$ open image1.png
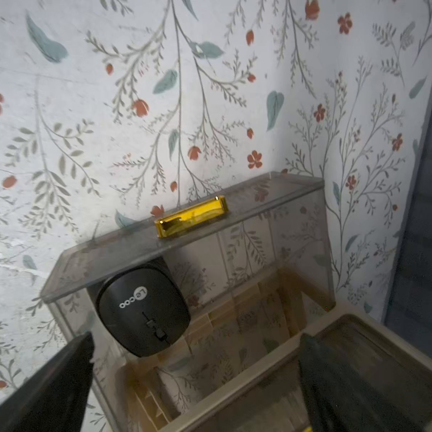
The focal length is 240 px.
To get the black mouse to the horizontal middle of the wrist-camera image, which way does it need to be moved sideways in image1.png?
right
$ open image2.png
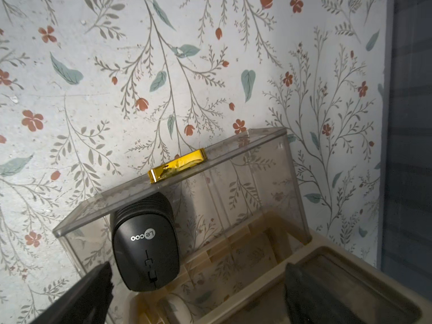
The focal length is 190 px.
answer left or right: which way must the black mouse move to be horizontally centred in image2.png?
right
